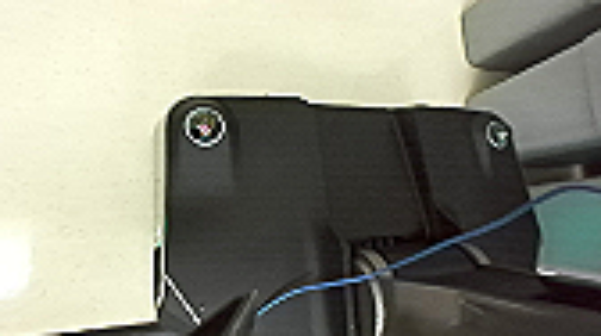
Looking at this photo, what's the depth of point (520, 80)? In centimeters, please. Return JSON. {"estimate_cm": 84.0}
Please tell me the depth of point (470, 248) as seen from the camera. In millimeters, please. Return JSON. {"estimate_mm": 437}
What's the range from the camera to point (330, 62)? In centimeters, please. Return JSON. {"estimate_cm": 87.6}
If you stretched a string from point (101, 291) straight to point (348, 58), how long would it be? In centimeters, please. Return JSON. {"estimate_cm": 79.7}
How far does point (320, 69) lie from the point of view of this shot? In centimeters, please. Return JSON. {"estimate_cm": 86.1}
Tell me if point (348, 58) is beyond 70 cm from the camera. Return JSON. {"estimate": true}
